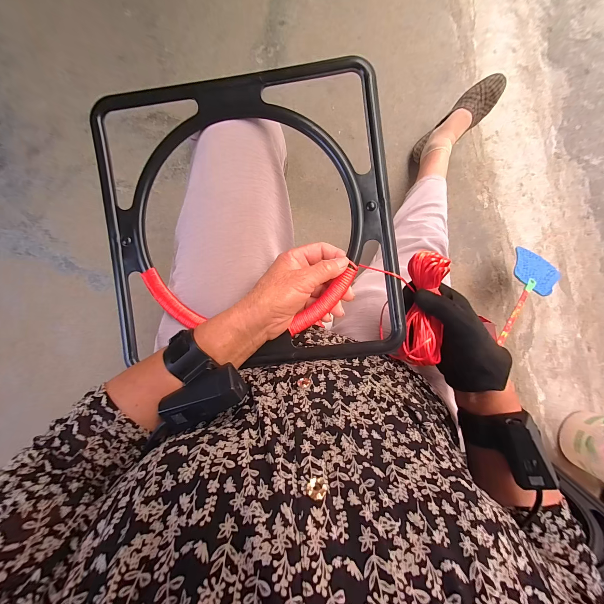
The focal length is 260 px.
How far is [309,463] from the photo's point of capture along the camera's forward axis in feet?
0.573

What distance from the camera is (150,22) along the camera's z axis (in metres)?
0.885

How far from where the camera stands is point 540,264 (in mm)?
691

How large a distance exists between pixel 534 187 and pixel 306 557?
1159 millimetres

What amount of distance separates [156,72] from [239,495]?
125.6 centimetres

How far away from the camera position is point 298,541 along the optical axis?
0.443 feet

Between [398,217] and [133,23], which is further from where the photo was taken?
[133,23]

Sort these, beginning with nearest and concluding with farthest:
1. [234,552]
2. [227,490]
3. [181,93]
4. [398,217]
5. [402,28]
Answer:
1. [234,552]
2. [227,490]
3. [181,93]
4. [398,217]
5. [402,28]

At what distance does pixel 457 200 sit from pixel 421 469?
89.2 centimetres

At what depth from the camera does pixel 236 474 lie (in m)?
0.159

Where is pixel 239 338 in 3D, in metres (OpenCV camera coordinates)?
(-0.062, 0.036, 0.255)

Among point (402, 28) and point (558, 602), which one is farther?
point (402, 28)

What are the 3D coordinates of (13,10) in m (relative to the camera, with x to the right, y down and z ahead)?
(-1.046, -1.057, 0.932)

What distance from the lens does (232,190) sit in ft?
0.978

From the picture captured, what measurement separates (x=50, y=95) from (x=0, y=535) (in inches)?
52.65

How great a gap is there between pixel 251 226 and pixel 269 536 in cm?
28.0

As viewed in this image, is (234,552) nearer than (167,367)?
Yes

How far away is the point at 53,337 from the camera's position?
88.5 cm

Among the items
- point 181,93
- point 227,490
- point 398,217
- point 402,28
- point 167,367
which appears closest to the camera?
point 227,490

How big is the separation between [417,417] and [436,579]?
0.126m

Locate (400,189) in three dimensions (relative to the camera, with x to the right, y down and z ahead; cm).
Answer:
(31.5, -36.1, 82.4)

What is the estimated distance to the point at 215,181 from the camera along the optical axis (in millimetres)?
293

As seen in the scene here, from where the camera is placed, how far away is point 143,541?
13.4 cm
